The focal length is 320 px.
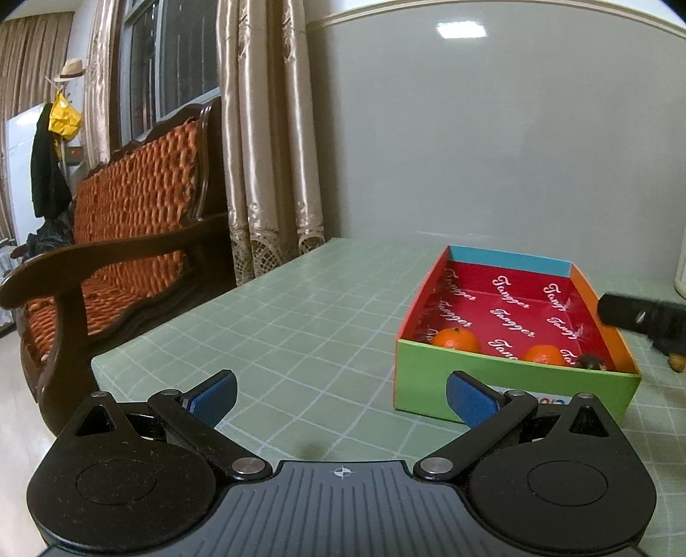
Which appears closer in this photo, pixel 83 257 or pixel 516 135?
pixel 83 257

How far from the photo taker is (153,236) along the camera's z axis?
1.839ft

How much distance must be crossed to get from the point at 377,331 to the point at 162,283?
0.733 m

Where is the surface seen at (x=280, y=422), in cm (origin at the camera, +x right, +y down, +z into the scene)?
(-4.2, 8.7, 20.5)

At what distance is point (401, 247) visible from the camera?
58.9cm

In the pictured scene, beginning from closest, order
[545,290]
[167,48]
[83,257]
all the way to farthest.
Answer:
[545,290] < [83,257] < [167,48]

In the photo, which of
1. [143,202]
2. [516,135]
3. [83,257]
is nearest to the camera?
[83,257]

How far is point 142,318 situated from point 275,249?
0.349 meters

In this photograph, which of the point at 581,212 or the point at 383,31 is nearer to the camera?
the point at 581,212

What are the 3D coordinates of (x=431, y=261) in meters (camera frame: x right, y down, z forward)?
(0.146, -0.055, 0.507)

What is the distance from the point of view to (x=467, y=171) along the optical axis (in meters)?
0.549

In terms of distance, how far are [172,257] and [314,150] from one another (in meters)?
0.454

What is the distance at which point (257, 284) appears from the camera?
452mm

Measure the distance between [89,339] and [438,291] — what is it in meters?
0.632

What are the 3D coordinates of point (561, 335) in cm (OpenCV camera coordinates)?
(22.7, 4.2, 27.4)

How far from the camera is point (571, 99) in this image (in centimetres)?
38.1

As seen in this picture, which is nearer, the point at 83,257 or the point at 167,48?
the point at 83,257

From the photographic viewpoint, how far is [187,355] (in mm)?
283

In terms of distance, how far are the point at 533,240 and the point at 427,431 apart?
493 mm

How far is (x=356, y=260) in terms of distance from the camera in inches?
20.84

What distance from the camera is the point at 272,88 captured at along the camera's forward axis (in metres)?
0.575

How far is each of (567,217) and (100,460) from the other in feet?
2.157

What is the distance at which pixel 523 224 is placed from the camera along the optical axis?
1.720 ft
